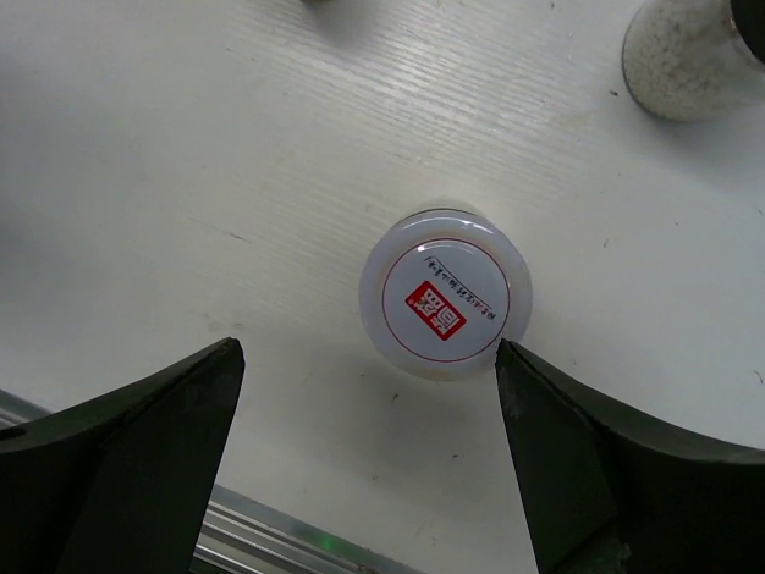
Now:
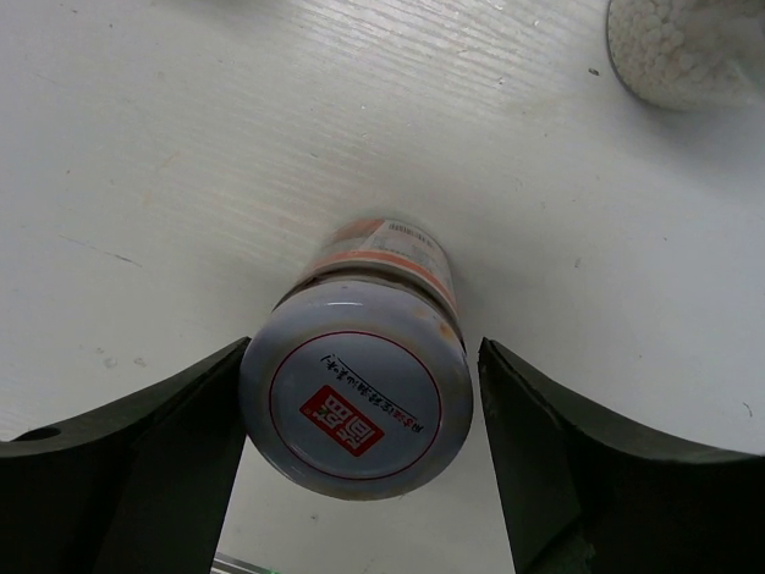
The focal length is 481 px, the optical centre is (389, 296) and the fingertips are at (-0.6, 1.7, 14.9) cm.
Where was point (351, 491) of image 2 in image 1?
[437, 372]
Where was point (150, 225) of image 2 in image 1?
[262, 209]
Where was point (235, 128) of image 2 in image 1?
[337, 135]
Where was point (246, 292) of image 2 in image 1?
[330, 265]
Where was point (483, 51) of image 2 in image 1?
[529, 78]
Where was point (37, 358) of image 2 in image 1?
[154, 322]
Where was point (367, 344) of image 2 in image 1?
[459, 248]
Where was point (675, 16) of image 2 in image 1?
[672, 46]
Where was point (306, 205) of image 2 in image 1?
[387, 195]
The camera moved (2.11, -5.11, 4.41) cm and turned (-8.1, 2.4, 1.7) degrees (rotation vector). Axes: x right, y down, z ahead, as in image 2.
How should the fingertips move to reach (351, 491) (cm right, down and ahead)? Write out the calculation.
In image 1: (437, 372)
Lens distortion: small
Without the rotation = (437, 372) rotated by (8.1, -2.4, -1.7) degrees = (417, 302)
Shift in y = 302 − 491 = -189 px
Pixels from centre = 302 − 296 = 6 px
Depth = (focal length × move down − pixels from centre × move ahead) / shift = (481 × (-5.11) − 6 × 4.41) / (-189) = (-2457.91 − 26.46) / (-189) = -2484.37 / (-189) = 13.1 cm
Right of the camera = (x − centre x) × depth / focal length = (351 − 389) × 13.1 / 481 = -1.0 cm
Down from the camera = (y − centre y) × depth / focal length = (491 − 296) × 13.1 / 481 = 5.3 cm
From the fingertips = (right, down, depth) − fingertips = (-1.0, 5.3, 13.1) − (-0.6, 1.7, 14.9) = (-0.4, 3.6, -1.8) cm
Between the fingers? maybe
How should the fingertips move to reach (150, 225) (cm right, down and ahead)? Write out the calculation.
In image 1: (262, 209)
Lens distortion: small
Without the rotation = (262, 209) rotated by (8.1, -2.4, -1.7) degrees = (231, 139)
Shift in y = 139 − 225 = -86 px
Pixels from centre = 139 − 296 = -157 px
Depth = (focal length × move down − pixels from centre × move ahead) / shift = (481 × (-5.11) − (-157) × 4.41) / (-86) = (-2457.91 − (-692.37)) / (-86) = -1765.54 / (-86) = 20.5 cm
Right of the camera = (x − centre x) × depth / focal length = (150 − 389) × 20.5 / 481 = -10.2 cm
Down from the camera = (y − centre y) × depth / focal length = (225 − 296) × 20.5 / 481 = -3.0 cm
From the fingertips = (right, down, depth) − fingertips = (-10.2, -3.0, 20.5) − (-0.6, 1.7, 14.9) = (-9.6, -4.7, 5.6) cm
Between the fingers? no
